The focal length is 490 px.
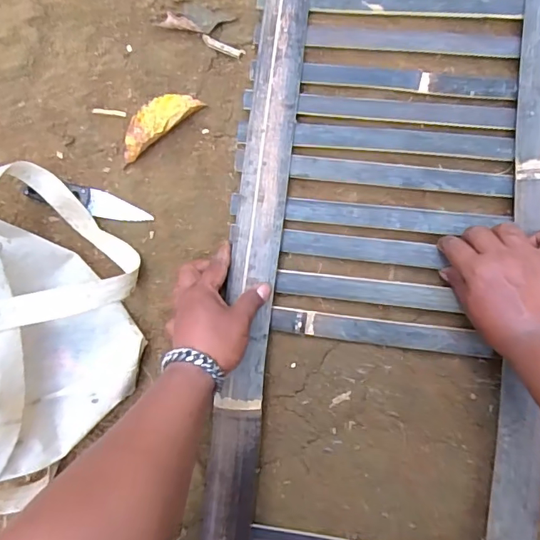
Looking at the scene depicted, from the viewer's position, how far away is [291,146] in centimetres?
52.3

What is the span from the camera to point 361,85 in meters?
0.526

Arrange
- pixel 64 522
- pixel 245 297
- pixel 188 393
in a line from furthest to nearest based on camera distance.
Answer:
pixel 245 297 → pixel 188 393 → pixel 64 522

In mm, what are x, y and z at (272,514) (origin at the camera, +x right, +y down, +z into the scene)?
(3, 265, 543)

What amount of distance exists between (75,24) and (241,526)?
0.595 m

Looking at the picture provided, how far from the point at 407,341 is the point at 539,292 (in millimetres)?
146

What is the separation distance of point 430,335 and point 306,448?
18.0cm

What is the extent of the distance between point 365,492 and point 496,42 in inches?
19.65

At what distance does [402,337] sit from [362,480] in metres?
0.159

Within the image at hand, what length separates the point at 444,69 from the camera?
1.684ft

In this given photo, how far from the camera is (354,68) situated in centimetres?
53.0

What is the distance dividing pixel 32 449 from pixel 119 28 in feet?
1.541

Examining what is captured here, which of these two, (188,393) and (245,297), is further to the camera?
(245,297)

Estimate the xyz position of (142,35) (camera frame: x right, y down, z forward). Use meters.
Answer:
(-0.149, -0.274, 0.564)

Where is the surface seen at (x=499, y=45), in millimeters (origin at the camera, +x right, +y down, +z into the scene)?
(243, -237, 495)

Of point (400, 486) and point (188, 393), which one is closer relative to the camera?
point (188, 393)

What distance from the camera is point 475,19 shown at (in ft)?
1.671

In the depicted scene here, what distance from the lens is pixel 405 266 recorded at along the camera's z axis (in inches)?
20.47

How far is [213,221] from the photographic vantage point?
552 mm

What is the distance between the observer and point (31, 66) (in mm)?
575

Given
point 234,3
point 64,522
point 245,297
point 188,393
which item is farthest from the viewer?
point 234,3

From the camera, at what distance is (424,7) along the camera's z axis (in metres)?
0.508

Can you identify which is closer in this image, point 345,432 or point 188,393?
point 188,393
